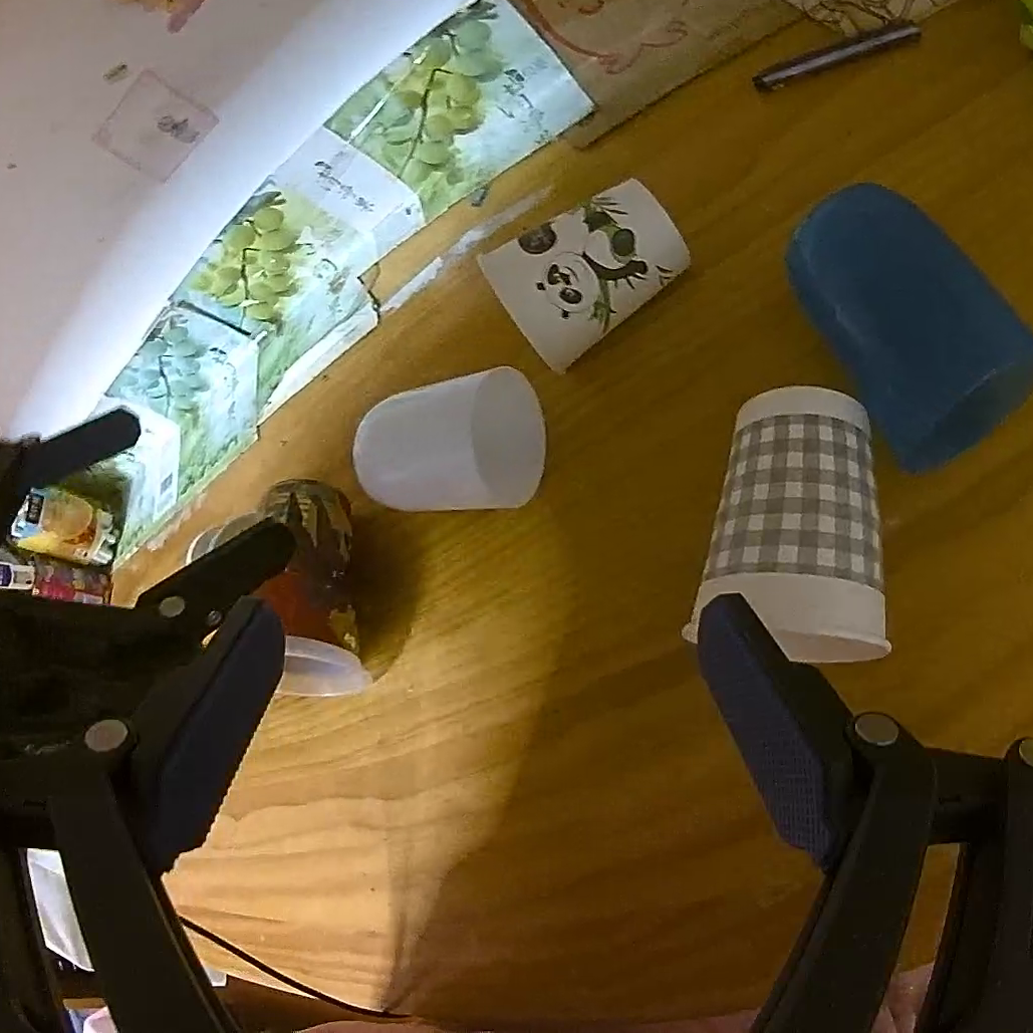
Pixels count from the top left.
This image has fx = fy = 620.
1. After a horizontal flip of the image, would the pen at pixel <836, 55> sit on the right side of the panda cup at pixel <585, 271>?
no
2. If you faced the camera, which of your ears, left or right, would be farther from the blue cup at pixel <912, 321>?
right
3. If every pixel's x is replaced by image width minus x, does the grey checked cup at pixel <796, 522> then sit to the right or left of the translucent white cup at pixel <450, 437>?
left
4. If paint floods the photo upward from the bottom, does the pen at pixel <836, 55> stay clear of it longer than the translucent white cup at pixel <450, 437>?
yes
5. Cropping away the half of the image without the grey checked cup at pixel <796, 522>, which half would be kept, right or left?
right
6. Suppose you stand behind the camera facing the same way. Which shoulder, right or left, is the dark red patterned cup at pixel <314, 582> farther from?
right
